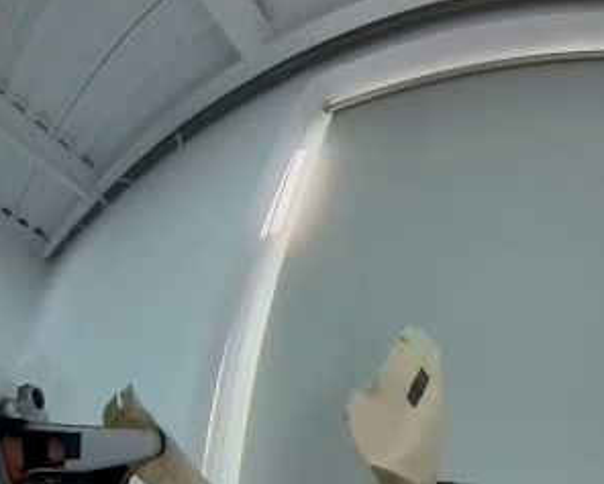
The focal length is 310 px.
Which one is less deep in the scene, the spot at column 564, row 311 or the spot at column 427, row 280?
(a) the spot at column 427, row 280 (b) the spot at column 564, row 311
b

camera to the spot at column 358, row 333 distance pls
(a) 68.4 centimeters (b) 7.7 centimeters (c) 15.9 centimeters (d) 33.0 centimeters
a

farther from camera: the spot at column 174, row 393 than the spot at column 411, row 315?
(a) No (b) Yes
b

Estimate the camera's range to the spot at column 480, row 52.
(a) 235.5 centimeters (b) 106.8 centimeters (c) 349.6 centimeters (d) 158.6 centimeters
b

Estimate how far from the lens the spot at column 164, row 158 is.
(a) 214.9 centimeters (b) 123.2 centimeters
a

